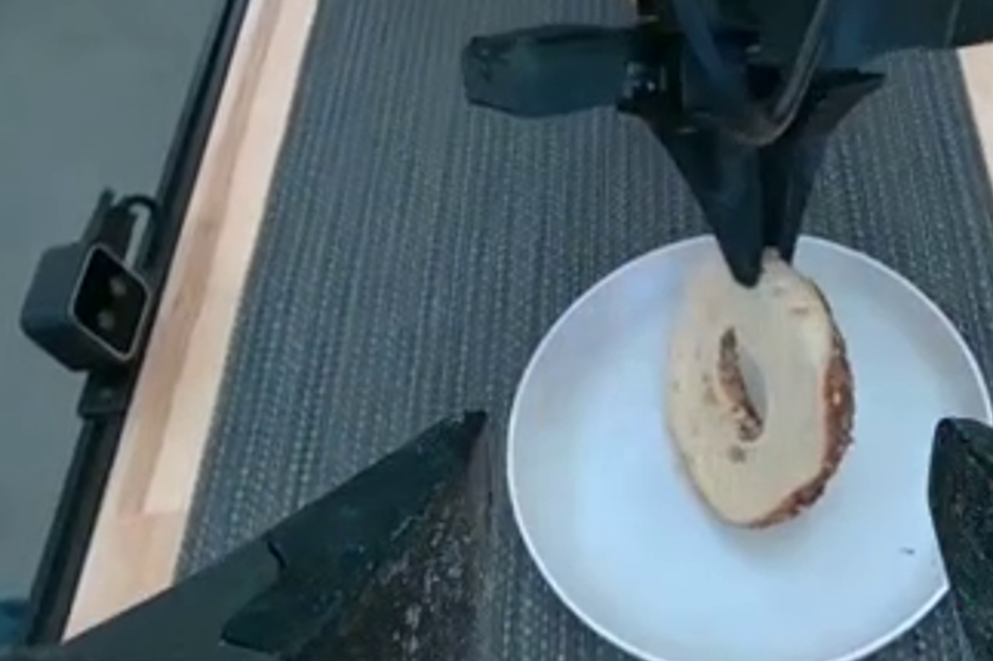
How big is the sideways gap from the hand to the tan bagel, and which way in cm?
Right 4.0cm

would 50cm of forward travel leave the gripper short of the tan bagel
No

